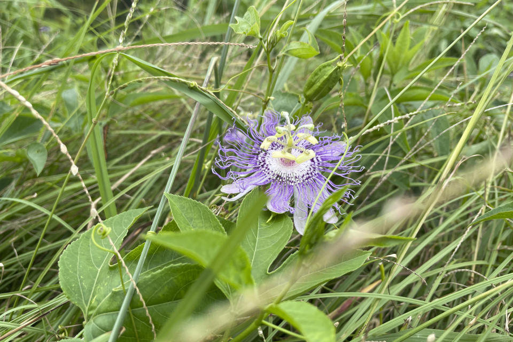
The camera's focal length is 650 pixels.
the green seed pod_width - 13 mm
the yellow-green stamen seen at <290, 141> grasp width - 24 mm
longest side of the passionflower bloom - 71 mm
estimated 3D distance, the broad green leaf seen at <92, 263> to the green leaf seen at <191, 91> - 98 mm
